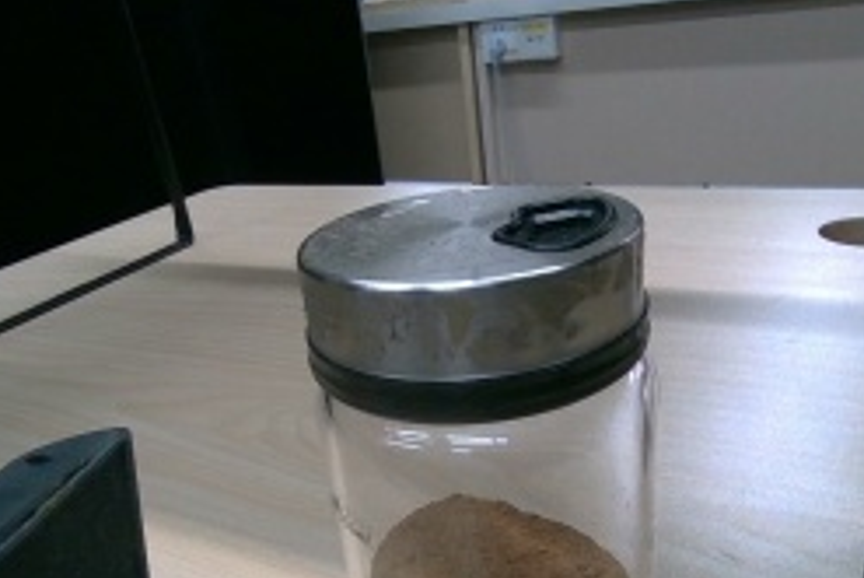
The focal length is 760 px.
Input: Does the plastic-wrapped metal lid at (473, 292) fit in 0.024 metres of space side to side? Answer yes or no.
Output: no
